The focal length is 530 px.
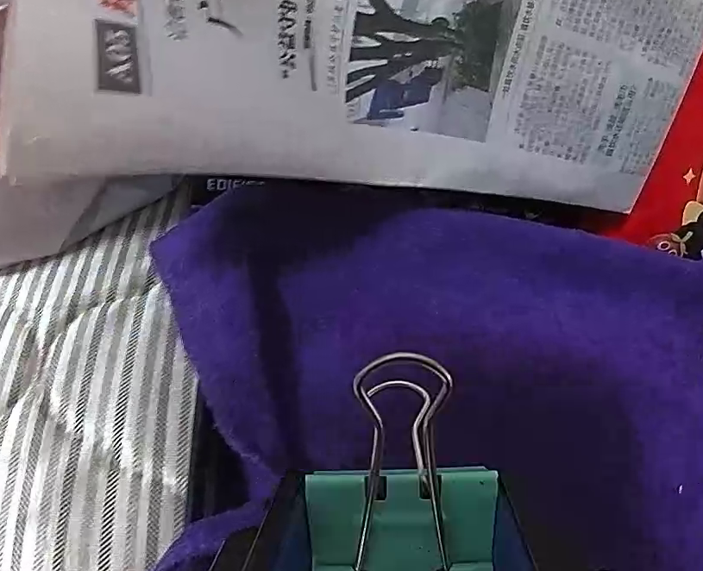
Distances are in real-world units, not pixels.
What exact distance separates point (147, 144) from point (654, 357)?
249mm

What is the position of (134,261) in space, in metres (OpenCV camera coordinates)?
(-0.100, -0.013, 0.229)

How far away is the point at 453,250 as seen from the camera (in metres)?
0.231

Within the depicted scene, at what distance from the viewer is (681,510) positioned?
7.08 inches

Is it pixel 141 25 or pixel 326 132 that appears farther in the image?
pixel 326 132

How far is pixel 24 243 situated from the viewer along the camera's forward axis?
0.200m

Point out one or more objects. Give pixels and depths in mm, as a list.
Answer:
- purple towel (496, 356): 219 mm

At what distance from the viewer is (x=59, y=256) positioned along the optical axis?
222 mm

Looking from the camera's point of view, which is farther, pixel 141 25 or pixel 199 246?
pixel 199 246

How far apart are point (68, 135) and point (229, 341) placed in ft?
0.274

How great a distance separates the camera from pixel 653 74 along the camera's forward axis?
0.632 feet

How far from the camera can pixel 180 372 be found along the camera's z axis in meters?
0.195

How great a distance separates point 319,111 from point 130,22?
72 millimetres

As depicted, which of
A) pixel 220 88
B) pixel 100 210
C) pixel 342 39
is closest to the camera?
pixel 220 88

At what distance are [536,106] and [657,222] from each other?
115 millimetres

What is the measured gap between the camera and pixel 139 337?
0.202m

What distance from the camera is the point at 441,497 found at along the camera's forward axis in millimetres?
101

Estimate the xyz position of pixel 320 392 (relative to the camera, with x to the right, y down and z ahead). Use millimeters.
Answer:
(-12, 39, 191)
